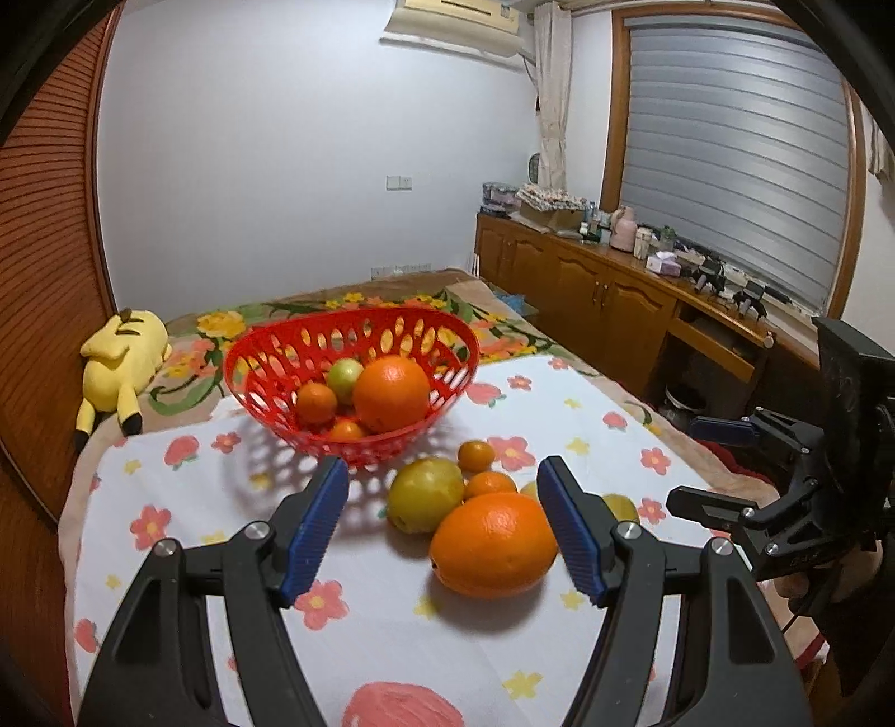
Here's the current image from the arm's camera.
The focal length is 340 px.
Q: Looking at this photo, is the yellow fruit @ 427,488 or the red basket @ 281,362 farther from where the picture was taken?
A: The red basket
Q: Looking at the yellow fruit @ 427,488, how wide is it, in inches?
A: About 2.2 in
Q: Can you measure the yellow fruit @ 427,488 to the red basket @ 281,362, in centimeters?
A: About 22.8 cm
